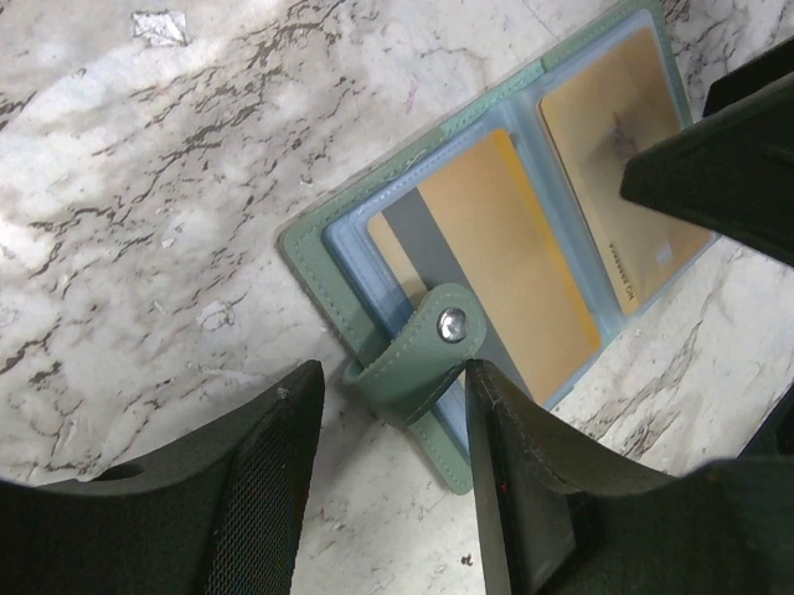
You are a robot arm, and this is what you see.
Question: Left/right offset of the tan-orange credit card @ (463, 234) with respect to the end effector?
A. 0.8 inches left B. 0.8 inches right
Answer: B

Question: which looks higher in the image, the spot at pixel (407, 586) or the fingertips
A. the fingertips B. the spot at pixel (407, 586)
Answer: A

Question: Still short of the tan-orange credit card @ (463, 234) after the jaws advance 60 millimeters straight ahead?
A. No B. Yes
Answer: A

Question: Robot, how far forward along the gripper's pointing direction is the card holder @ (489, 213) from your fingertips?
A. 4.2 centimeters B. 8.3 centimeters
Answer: A

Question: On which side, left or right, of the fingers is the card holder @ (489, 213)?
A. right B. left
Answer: A

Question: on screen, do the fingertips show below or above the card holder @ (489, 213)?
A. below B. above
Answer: A

